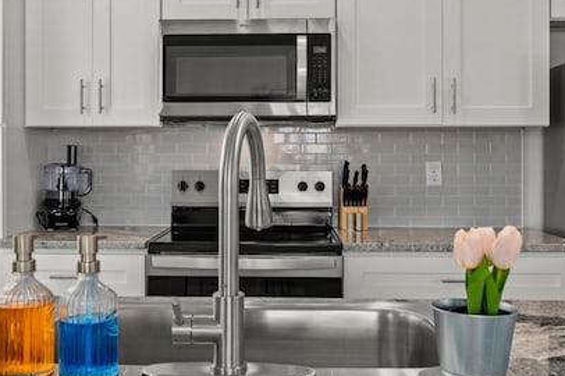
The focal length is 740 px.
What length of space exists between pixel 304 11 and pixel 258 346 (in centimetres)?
209

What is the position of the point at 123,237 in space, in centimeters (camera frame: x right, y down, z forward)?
(-69, 21, 321)

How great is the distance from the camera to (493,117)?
3.35 m

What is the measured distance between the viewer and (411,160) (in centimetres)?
373

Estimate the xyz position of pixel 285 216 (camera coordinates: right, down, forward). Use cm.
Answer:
(2, 13, 348)

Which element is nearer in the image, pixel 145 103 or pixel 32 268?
pixel 32 268

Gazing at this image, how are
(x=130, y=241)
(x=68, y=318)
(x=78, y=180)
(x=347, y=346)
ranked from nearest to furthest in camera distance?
(x=68, y=318) < (x=347, y=346) < (x=130, y=241) < (x=78, y=180)

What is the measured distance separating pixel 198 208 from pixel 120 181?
21.1 inches

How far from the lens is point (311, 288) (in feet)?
9.90

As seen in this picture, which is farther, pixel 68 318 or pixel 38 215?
pixel 38 215

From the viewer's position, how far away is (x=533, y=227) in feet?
12.2

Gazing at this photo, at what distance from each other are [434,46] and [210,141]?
119 cm

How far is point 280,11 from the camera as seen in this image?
3338 mm

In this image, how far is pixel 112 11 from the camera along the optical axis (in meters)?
3.36

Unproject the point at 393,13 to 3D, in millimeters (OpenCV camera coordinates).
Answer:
(500, -789, 3330)

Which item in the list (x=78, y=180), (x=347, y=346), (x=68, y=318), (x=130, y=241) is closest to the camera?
(x=68, y=318)

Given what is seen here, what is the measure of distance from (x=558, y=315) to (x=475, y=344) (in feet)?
2.00

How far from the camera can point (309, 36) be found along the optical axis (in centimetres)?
327

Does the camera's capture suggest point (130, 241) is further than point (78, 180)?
No

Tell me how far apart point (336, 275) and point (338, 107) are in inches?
31.1

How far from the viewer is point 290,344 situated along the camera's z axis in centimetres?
159

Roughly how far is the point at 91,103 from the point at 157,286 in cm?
94

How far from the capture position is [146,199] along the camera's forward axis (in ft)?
12.4
